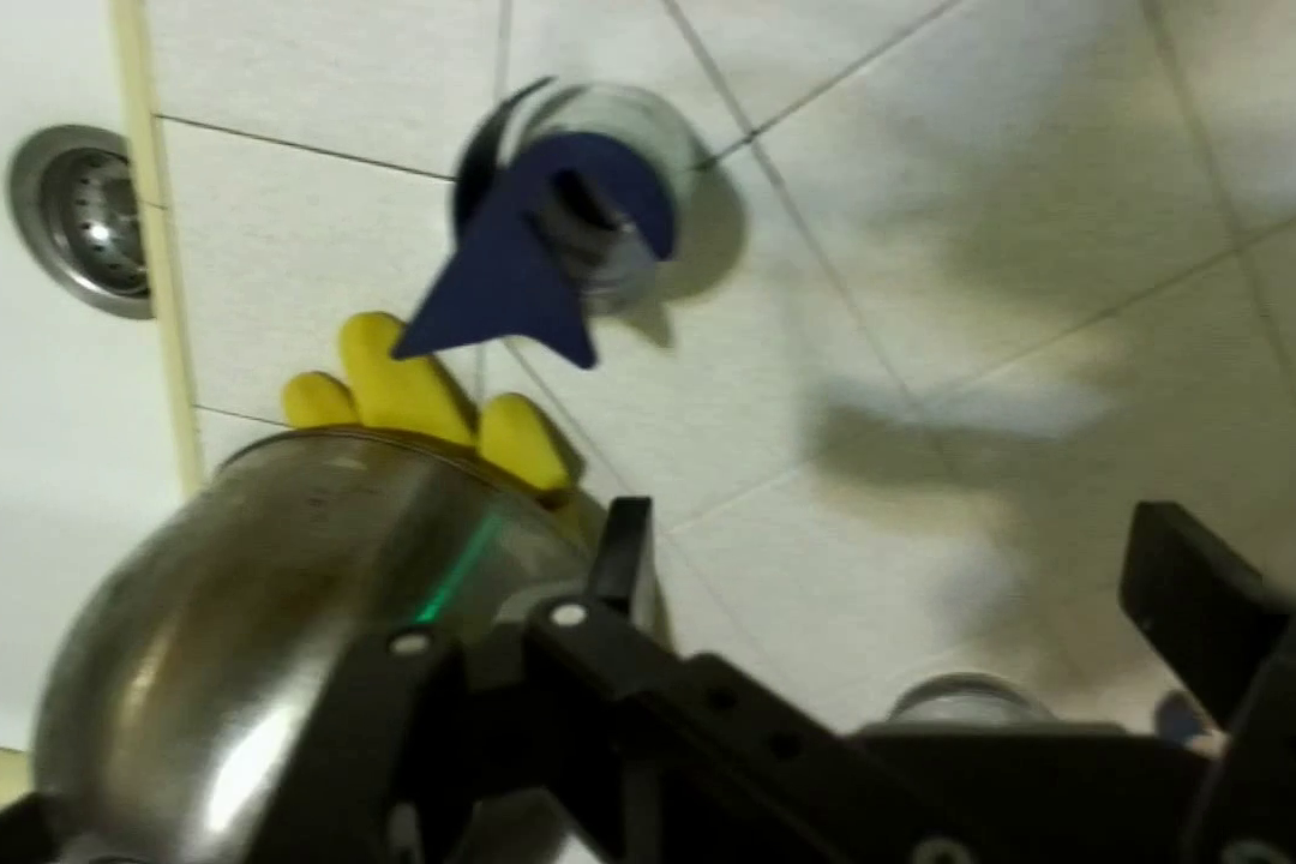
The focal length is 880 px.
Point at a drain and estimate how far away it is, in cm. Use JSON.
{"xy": [82, 222], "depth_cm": 46.4}
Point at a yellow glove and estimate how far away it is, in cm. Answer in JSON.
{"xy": [396, 383], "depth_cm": 30.8}
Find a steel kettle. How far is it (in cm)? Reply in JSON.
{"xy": [306, 636], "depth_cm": 23.8}
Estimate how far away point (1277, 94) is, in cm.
24.7
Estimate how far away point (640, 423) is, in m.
0.321
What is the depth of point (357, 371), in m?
0.309
